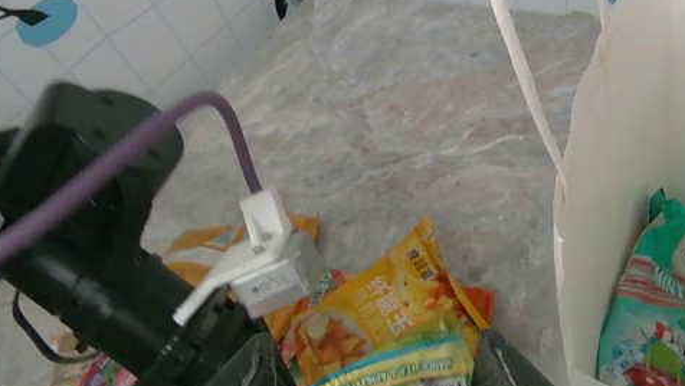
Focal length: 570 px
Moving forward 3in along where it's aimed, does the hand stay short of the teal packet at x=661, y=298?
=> yes
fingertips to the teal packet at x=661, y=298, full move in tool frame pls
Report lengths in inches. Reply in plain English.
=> Shift 6.6in right, 5.7in down and 7.3in forward.
